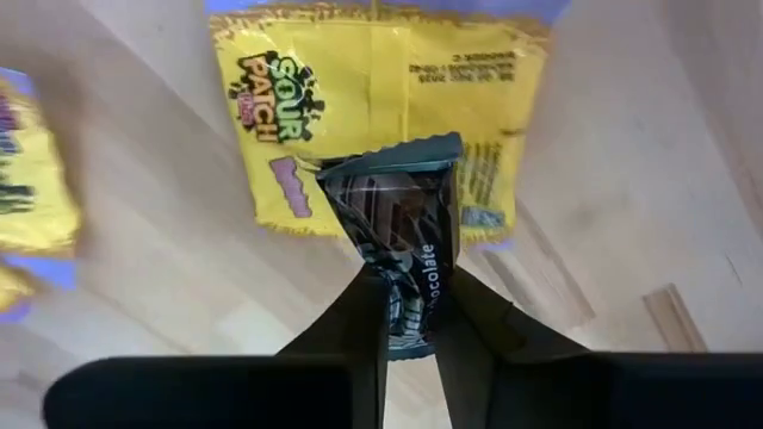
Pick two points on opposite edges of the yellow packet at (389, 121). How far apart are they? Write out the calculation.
Actual size ≈ 7.7 cm
Endpoints: (232, 112), (523, 130)
Size in pixels = √((523 - 232)² + (130 - 112)²) = 292 px
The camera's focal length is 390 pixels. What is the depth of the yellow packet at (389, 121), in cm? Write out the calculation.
Distance from the camera = focal length × actual size / size in pixels = 390 × 7.7 / 292 = 10.3 cm
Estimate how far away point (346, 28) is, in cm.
9.2
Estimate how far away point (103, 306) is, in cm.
15.9
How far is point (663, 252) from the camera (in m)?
0.135
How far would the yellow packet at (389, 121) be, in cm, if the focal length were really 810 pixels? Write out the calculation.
Distance from the camera = focal length × actual size / size in pixels = 810 × 7.7 / 292 = 21.4 cm
